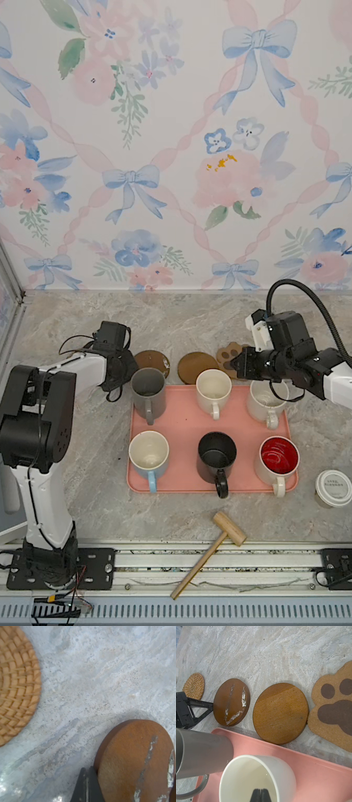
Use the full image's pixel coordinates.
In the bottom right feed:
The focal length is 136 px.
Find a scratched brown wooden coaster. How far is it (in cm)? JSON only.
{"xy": [231, 701], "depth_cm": 31.8}
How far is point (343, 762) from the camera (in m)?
0.196
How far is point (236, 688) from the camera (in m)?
0.317
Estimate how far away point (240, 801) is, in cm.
18.3
